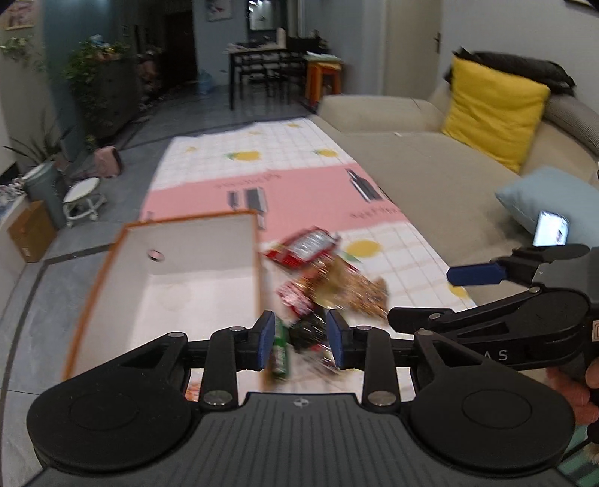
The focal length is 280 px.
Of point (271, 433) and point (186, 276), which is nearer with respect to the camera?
point (271, 433)

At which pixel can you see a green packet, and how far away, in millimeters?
[282, 350], 324 millimeters

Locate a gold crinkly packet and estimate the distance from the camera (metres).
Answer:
[348,287], 0.392 metres

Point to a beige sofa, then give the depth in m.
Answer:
(430, 165), 0.766 m

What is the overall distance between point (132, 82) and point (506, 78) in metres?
4.055

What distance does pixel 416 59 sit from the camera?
216.4cm

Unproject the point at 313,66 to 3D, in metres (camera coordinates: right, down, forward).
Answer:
(0.130, -1.852, 2.380)

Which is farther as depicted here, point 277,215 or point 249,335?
point 277,215

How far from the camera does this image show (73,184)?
1.613m

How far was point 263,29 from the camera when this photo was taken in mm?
3762

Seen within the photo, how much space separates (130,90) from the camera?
2.719m

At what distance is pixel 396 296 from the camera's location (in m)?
0.411

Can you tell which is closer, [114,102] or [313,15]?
[114,102]

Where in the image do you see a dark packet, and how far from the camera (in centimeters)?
(309, 330), 34.3 centimeters

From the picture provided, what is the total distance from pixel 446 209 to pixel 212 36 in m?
4.911

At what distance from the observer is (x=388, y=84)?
2.302 m

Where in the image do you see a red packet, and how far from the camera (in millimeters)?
(304,245), 447 millimeters

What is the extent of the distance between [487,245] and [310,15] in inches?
157.89

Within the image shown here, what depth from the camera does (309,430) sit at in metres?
0.050

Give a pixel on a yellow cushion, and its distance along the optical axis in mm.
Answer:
(493, 109), 772 mm

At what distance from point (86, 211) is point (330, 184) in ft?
4.672

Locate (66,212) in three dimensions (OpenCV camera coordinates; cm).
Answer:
(-135.5, -22.1, 118.7)

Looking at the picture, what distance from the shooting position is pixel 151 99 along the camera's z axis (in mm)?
3836
